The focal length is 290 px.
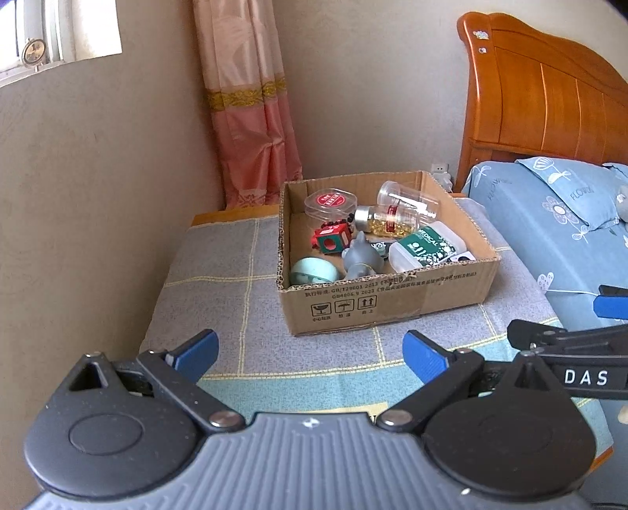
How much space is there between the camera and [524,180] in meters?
0.796

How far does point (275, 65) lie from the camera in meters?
0.674

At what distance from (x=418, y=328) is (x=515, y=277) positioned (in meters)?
0.192

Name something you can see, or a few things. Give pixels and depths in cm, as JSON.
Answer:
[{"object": "blanket-covered desk", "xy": [220, 283], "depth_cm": 39.1}, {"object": "grey figurine", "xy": [363, 259], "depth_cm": 32.4}, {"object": "red lid", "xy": [331, 201], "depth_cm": 43.3}, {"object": "open cardboard box", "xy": [387, 300], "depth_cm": 29.5}, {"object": "mint-green round case", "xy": [314, 272], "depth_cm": 34.1}, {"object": "green label", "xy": [428, 245], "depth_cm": 33.1}]

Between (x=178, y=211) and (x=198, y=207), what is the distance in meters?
0.120

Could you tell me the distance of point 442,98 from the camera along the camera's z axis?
0.938m

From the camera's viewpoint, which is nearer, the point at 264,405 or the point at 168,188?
the point at 264,405

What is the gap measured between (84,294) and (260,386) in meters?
0.248

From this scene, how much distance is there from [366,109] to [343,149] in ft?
0.621

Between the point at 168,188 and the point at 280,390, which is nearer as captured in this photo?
the point at 280,390

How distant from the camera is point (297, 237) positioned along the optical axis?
0.436 metres

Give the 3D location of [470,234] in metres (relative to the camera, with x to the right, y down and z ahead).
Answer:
(0.206, -0.038, 0.340)

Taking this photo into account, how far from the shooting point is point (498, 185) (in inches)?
30.94

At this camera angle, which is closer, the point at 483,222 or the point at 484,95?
the point at 483,222

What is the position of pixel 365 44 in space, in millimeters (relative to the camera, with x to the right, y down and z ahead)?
(193, -778, 819)

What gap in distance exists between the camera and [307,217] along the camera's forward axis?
1.518 ft

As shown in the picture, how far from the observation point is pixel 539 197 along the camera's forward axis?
72.0 cm

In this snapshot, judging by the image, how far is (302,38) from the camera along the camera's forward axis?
0.805 meters
